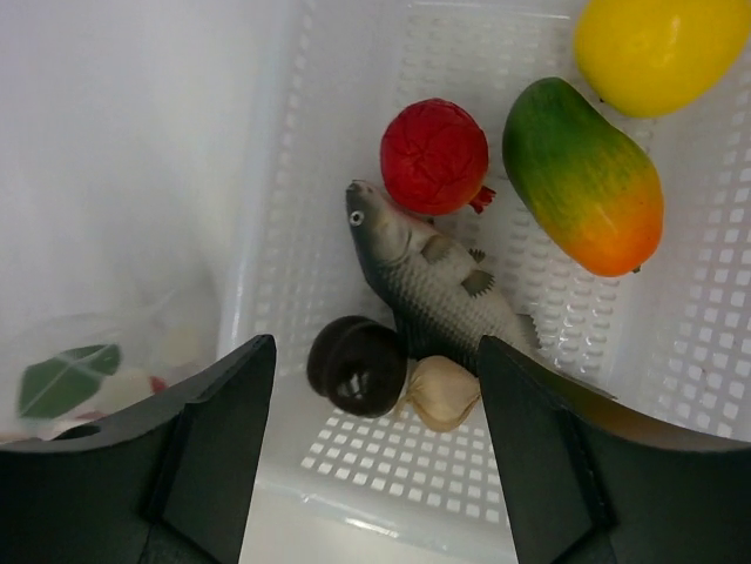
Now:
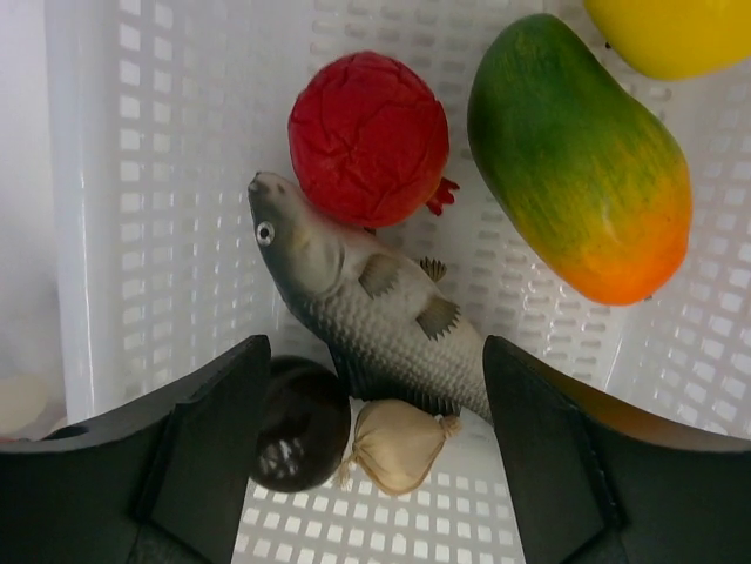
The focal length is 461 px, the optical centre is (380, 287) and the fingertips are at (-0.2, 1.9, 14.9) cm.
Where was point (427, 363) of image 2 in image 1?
[469, 321]
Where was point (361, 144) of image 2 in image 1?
[430, 149]
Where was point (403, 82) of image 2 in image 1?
[458, 114]
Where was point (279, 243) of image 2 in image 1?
[366, 224]
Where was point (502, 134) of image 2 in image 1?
[524, 149]
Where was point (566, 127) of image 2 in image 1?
[566, 142]
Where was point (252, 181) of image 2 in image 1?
[350, 185]
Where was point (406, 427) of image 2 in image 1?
[451, 371]
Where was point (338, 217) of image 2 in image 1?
[409, 206]
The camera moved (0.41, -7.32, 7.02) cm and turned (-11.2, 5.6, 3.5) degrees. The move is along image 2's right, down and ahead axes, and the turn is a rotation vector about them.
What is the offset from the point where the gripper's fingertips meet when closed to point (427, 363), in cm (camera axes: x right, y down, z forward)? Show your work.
In image 1: (469, 321)
Lens distortion: small
Without the rotation = (469, 321) rotated by (11.2, -5.6, -3.5) degrees = (422, 227)
Disparity in y = 227 - 363 = -136 px
Pixels from centre = 227 - 287 = -60 px
Depth = (focal length * move down - pixels from centre * move ahead) / disparity = (461 * (-7.32) - (-60) * 7.02) / (-136) = (-3374.52 - (-421.2)) / (-136) = -2953.32 / (-136) = 21.7 cm
Right of the camera = (x - centre x) * depth / focal length = (427 - 380) * 21.7 / 461 = 2.2 cm
Down from the camera = (y - centre y) * depth / focal length = (363 - 287) * 21.7 / 461 = 3.6 cm
From the fingertips = (right, down, depth) - fingertips = (2.2, 3.6, 21.7) - (-0.2, 1.9, 14.9) = (2.4, 1.7, 6.8) cm
Between the fingers? no
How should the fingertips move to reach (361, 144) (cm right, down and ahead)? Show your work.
In image 1: (430, 149)
Lens distortion: small
Without the rotation = (430, 149) rotated by (11.2, -5.6, -3.5) degrees = (375, 43)
Disparity in y = 43 - 144 = -101 px
Pixels from centre = 43 - 287 = -244 px
Depth = (focal length * move down - pixels from centre * move ahead) / disparity = (461 * (-7.32) - (-244) * 7.02) / (-101) = (-3374.52 - (-1712.88)) / (-101) = -1661.64 / (-101) = 16.5 cm
Right of the camera = (x - centre x) * depth / focal length = (361 - 380) * 16.5 / 461 = -0.7 cm
Down from the camera = (y - centre y) * depth / focal length = (144 - 287) * 16.5 / 461 = -5.1 cm
From the fingertips = (right, down, depth) - fingertips = (-0.7, -5.1, 16.5) - (-0.2, 1.9, 14.9) = (-0.5, -7.0, 1.6) cm
Between the fingers? no
